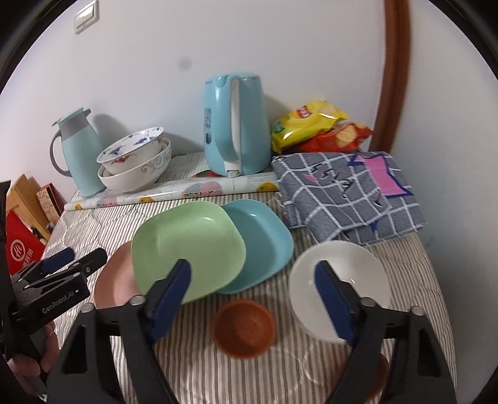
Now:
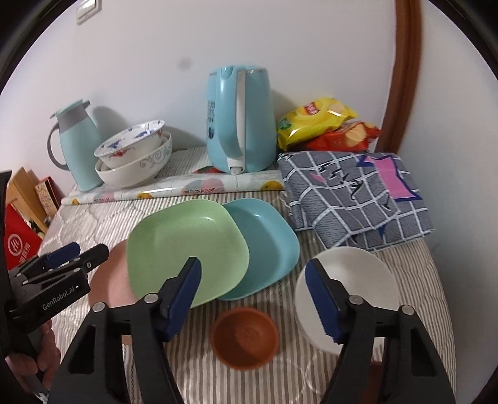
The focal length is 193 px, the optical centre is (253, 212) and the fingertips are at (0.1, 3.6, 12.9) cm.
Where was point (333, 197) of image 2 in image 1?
[325, 196]
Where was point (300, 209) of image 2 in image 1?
[294, 208]
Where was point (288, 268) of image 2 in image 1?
[283, 263]
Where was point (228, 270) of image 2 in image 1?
[226, 265]
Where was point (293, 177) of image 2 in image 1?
[286, 178]
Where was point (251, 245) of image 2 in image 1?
[248, 242]
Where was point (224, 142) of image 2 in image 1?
[221, 147]
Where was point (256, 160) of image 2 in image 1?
[251, 163]
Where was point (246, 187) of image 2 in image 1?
[243, 189]
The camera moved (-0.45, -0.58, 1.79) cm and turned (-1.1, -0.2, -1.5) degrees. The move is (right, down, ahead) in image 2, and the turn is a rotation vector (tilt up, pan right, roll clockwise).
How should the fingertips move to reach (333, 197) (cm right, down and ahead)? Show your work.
Same point in image 1: (325, 196)
Lens distortion: small
Corrected for the turn = (325, 196) rotated by (1.1, 0.2, 1.5) degrees = (326, 194)
Disparity in x = 326 - 333 = -7 px, too small to triangulate
Depth: about 25.6 cm
Right of the camera: about 11.4 cm
Down from the camera: about -2.0 cm
Offset = (right, down, depth) - fingertips = (11.4, -2.0, 25.6) - (0.1, 3.6, 12.9) = (11.3, -5.6, 12.7) cm
Between the fingers? no
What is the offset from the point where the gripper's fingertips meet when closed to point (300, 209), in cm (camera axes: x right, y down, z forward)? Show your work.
Same point in image 1: (294, 208)
Lens distortion: small
Corrected for the turn = (294, 208) rotated by (1.1, 0.2, 1.5) degrees = (295, 205)
Disparity in x = 295 - 300 = -5 px, too small to triangulate
Depth: about 28.1 cm
Right of the camera: about 7.1 cm
Down from the camera: about -0.3 cm
Offset = (right, down, depth) - fingertips = (7.1, -0.3, 28.1) - (0.1, 3.6, 12.9) = (7.0, -3.9, 15.2) cm
Between the fingers? no
